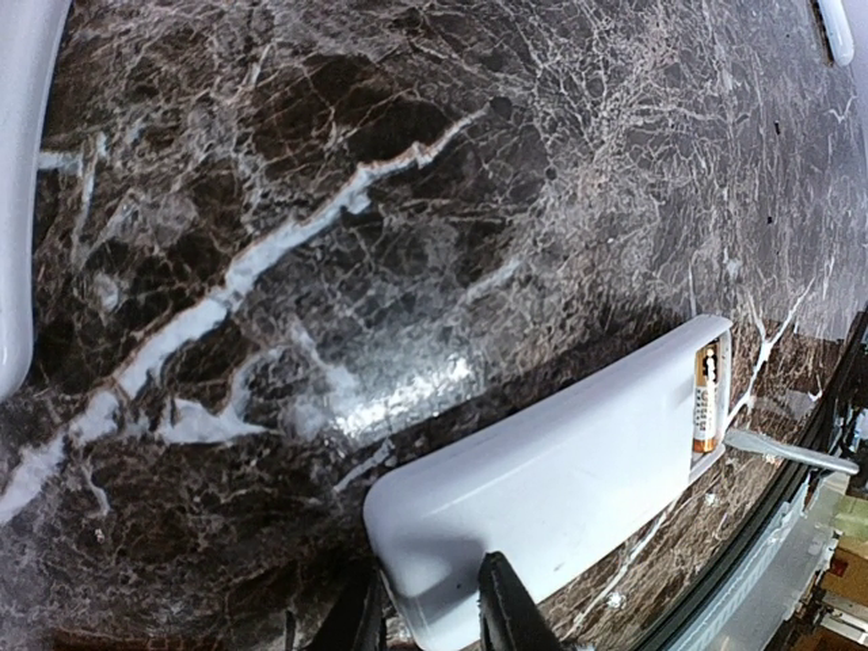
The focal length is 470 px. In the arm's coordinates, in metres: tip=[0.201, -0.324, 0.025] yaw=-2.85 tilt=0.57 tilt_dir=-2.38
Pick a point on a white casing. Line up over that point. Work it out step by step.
White casing: pixel (549, 487)
Going straight down, the gripper lands at: (433, 574)
Offset right in the image: about 0.027 m
Offset up in the image: about 0.017 m
Image right, in the arm's axes = (cos(yaw), sin(yaw)) = (cos(-2.85), sin(-2.85)) = (-0.958, -0.287)
Image up, in the arm's axes = (-sin(yaw), cos(yaw)) = (0.287, -0.958)
Move = offset right * image right + offset up * image up = 0.027 * (-0.958, -0.287) + 0.017 * (0.287, -0.958) = (-0.021, -0.024) m
Target = tip + move = (0.201, -0.324) + (-0.021, -0.024) = (0.180, -0.348) m
Length of the move = sqrt((-0.021)^2 + (-0.024)^2) = 0.032 m
Lined up already (within 0.02 m)? 0.032 >= 0.02, so no
